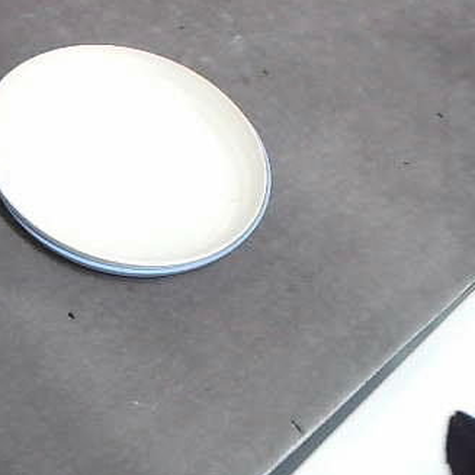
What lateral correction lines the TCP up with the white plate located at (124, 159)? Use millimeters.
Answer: I'd say 63 mm left.
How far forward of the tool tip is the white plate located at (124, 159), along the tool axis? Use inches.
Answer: 15.1 in from the fingertips.
